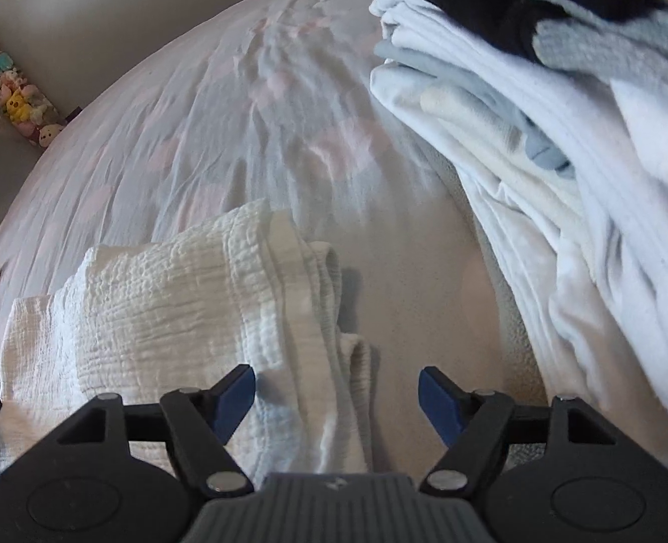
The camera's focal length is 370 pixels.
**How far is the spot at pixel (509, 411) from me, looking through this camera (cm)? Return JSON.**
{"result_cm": 8}

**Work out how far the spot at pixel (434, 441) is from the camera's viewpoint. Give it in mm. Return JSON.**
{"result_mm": 150}

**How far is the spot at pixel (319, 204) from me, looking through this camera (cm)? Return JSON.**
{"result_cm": 26}

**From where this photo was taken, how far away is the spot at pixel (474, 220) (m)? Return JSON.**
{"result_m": 0.20}

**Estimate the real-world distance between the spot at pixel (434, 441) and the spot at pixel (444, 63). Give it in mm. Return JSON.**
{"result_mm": 168}

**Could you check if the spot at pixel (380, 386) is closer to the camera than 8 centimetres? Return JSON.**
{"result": false}

